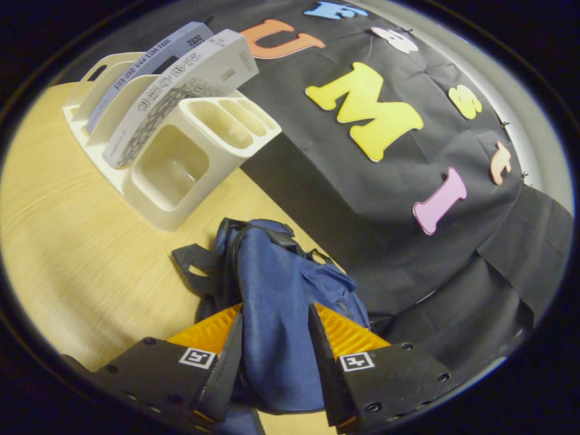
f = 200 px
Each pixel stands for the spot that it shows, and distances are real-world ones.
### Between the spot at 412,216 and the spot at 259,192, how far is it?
roughly 542 millimeters

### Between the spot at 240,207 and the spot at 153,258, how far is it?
roughly 268 millimeters

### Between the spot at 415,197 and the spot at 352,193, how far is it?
roughly 244 millimeters

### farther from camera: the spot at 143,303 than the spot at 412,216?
no

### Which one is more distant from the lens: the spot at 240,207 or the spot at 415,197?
The spot at 415,197 is more distant.

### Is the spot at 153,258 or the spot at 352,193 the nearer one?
Should be the spot at 153,258.

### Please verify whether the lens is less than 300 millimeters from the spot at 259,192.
no

